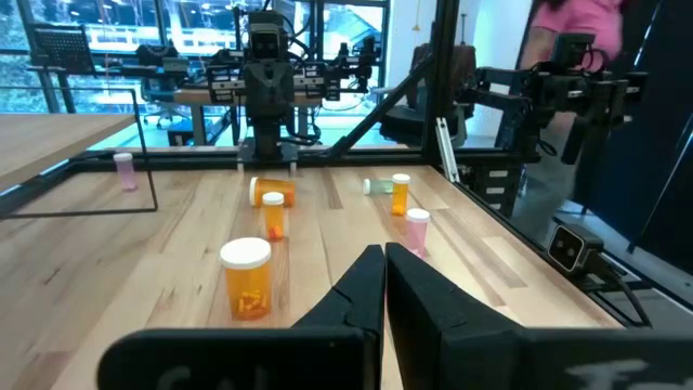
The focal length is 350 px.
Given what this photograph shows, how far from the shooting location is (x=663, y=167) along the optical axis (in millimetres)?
2075

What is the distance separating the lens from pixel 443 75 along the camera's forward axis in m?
0.732

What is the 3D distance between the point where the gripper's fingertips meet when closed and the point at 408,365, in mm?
37

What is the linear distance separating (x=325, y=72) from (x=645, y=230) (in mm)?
2534

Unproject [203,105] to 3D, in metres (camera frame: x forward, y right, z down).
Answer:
(1.874, -0.789, -0.498)

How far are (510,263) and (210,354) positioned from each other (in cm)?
46.1

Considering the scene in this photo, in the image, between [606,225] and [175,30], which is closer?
[606,225]

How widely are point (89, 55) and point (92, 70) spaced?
14.0 centimetres

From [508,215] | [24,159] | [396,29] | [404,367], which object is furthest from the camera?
[396,29]

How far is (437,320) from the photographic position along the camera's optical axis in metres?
0.061

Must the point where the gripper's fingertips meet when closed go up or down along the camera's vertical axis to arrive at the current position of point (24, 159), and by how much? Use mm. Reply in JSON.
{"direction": "up", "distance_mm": 51}

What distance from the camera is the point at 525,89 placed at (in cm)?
84.1

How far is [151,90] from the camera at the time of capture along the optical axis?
3.777 m

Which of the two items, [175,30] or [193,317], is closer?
[193,317]

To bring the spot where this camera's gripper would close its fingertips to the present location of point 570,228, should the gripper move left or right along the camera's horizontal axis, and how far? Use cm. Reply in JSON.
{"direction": "right", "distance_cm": 25.0}

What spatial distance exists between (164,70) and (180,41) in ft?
1.285

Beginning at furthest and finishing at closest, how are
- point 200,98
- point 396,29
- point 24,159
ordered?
point 396,29
point 200,98
point 24,159

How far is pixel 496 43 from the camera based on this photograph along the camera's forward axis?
12.609 ft

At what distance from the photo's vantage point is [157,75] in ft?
11.797

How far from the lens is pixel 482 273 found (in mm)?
418

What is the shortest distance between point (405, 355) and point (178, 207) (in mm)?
551

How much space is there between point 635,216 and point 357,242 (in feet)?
8.475

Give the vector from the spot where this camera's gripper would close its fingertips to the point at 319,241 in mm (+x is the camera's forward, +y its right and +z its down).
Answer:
(365, -51, 38)

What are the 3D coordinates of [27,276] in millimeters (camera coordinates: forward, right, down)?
(379, -353, 86)

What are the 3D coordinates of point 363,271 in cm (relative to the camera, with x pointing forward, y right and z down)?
(8.4, 0.3, 1.7)

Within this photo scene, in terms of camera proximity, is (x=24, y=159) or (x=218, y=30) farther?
(x=218, y=30)

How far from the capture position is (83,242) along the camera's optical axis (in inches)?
17.56
